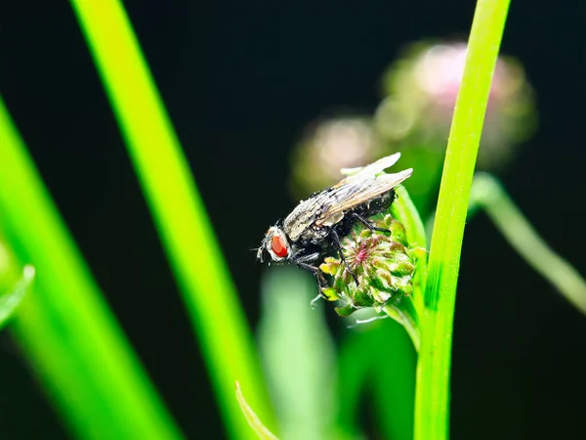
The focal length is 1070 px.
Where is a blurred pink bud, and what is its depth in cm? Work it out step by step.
Location: (438, 102)
Edges: (385, 90), (535, 115)
Span in the image = sqrt((535 - 385)^2 + (115 - 90)^2) = 152 px
Actual span ≈ 1.2 cm
Depth = focal length * actual span / span in the image = 1070 * 1.2 / 152 = 8.4 cm
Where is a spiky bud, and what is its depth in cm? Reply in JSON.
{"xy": [372, 268], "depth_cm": 5.0}
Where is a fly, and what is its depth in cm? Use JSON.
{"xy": [331, 217], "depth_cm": 5.8}
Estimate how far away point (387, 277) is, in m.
0.049
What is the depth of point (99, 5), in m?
0.051
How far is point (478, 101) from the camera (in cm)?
4.3
